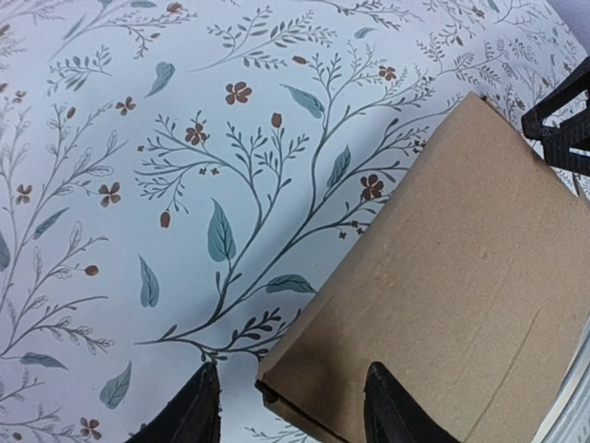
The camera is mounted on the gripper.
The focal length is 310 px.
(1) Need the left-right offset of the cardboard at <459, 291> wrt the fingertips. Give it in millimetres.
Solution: Estimate: 65 mm to the right.
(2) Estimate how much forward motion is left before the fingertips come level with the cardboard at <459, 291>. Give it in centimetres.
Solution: That'd be 2.5 cm.
